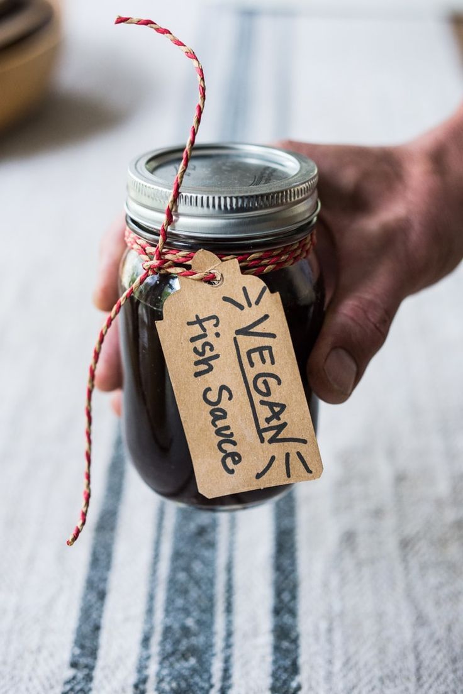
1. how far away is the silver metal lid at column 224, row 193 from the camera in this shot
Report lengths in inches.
Approx. 15.6 inches.
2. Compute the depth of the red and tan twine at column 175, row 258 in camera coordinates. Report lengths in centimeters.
Approx. 40.3 centimeters.
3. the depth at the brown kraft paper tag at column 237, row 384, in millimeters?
Approx. 407 millimeters.
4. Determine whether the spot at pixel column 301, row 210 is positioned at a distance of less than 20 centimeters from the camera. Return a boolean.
False
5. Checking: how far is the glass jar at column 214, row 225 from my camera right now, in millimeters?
Approx. 398 millimeters.
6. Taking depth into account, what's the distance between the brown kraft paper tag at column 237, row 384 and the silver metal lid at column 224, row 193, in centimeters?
Approx. 6.8 centimeters.
